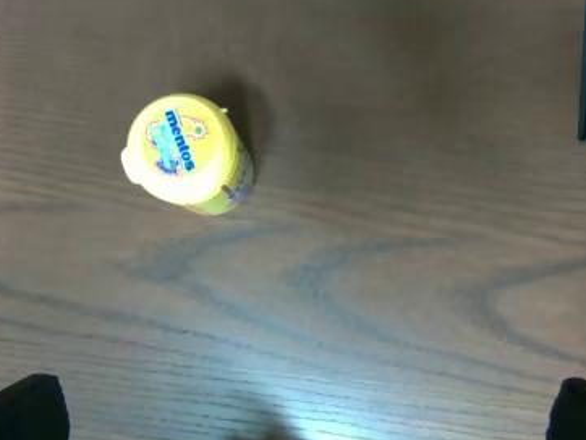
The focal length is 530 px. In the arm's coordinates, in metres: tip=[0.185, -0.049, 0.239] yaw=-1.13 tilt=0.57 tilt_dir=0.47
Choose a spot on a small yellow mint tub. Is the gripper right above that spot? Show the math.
Small yellow mint tub: pixel (186, 156)
Where the gripper would land: (308, 312)
Gap right in the picture ≈ -0.060 m
Gap up in the picture ≈ 0.082 m
Picture right, in the arm's axes = (cos(yaw), sin(yaw)) = (cos(-1.13), sin(-1.13)) = (0.427, -0.904)
Picture up, in the arm's axes = (-sin(yaw), cos(yaw)) = (0.904, 0.427)
Move = gap right × picture right + gap up × picture up = -0.060 × (0.427, -0.904) + 0.082 × (0.904, 0.427) = (0.049, 0.089) m
New position = tip + move = (0.185, -0.049) + (0.049, 0.089) = (0.234, 0.040) m
Length of the move = √(0.049² + 0.089²) = 0.102 m
Lined up (within 0.02 m)? 0.102 ≥ 0.02, so no
